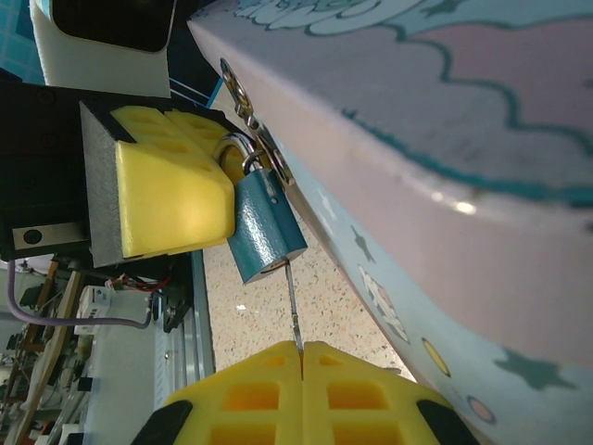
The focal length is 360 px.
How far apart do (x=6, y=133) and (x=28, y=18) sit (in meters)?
0.591

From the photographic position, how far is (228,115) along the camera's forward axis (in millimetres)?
524

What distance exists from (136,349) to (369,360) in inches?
19.20

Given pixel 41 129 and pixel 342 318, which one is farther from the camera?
pixel 342 318

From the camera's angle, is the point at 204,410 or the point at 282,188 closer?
the point at 204,410

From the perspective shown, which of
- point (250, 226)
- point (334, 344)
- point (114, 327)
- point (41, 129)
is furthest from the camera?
point (114, 327)

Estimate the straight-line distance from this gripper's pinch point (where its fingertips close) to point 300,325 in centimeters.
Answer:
15.9

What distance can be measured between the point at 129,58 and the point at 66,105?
0.031 metres

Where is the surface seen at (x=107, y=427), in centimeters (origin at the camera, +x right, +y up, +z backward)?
(-30.8, -32.5, -57.8)

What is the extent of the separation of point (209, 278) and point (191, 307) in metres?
0.051

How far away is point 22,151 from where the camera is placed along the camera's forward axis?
0.128 m

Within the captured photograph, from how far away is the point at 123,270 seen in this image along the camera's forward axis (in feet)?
1.500

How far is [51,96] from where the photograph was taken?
13.0cm

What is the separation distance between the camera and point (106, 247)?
0.116m

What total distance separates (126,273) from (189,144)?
401 mm

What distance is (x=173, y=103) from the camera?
149mm

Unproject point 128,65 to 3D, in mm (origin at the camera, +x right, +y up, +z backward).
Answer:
(-69, 65, -146)

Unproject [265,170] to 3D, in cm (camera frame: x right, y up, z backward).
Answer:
(-0.9, 1.5, -10.0)

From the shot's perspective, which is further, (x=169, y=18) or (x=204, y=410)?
(x=169, y=18)

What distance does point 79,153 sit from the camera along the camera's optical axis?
0.459 ft

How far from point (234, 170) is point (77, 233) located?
0.087 meters

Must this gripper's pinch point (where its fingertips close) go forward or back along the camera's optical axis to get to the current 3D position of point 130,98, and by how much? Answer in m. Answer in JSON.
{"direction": "forward", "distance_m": 0.050}

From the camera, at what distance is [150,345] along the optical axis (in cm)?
50.5

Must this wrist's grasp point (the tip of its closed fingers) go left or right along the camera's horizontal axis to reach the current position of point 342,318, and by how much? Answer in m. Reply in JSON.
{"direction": "right", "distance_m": 0.025}

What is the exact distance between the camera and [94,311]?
2.730 ft

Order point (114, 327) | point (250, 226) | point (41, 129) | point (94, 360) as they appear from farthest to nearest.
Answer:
1. point (94, 360)
2. point (114, 327)
3. point (41, 129)
4. point (250, 226)

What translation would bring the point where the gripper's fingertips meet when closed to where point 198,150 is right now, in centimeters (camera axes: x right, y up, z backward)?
(-3.2, 5.8, -1.9)
